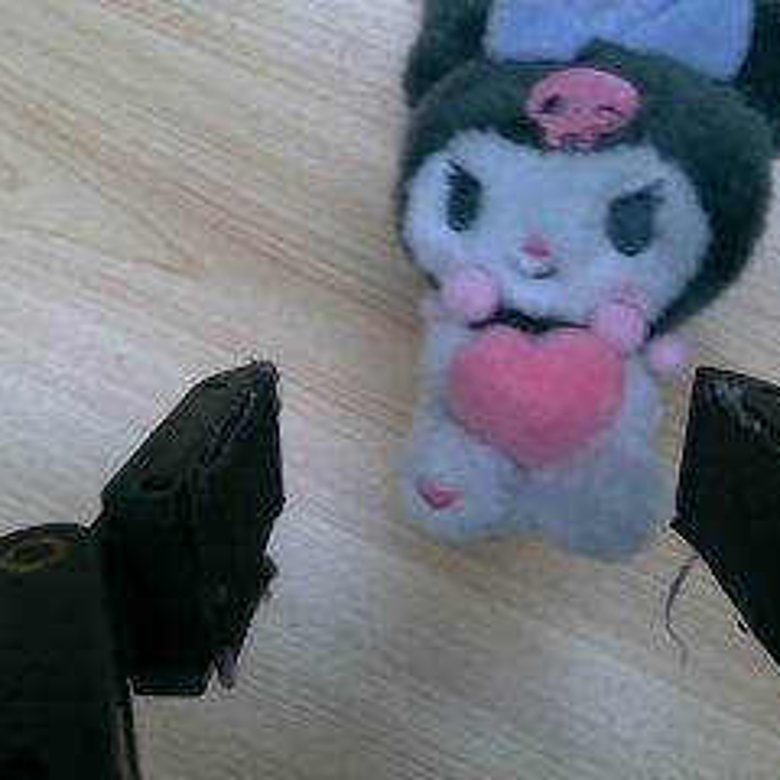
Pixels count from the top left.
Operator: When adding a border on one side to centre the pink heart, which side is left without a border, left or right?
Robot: left
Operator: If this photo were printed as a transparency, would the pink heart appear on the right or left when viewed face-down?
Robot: left
